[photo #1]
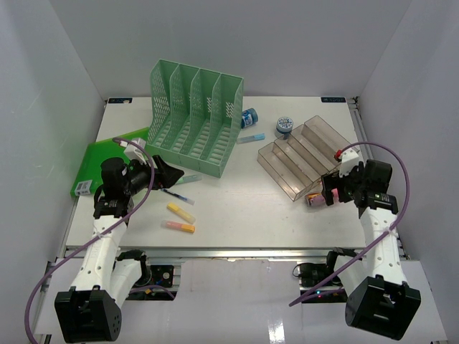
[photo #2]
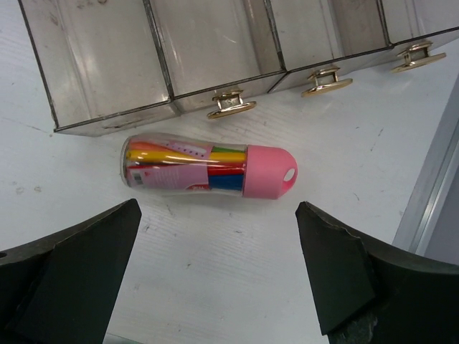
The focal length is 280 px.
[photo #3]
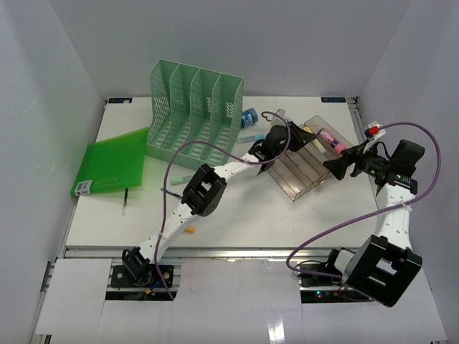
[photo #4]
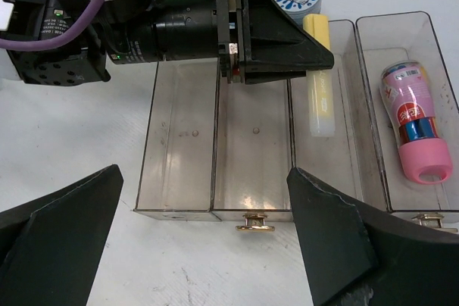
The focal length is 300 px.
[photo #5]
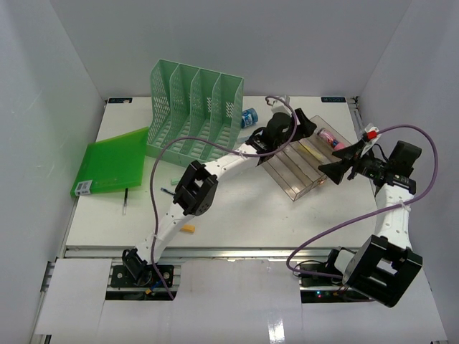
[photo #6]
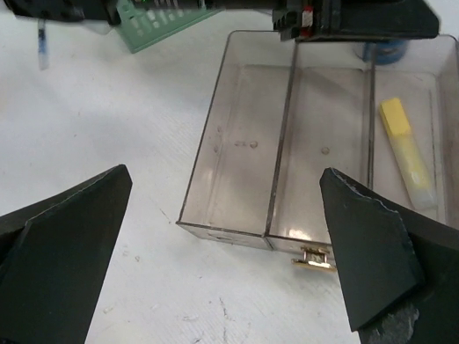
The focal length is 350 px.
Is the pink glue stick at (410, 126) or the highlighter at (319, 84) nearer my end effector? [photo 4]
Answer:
That's the highlighter.
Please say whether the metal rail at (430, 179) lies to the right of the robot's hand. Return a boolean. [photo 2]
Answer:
true
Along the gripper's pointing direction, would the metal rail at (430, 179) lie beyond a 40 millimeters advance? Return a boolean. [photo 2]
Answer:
true
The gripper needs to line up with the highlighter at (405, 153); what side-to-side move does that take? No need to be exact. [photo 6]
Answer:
173 millimeters to the right, approximately.
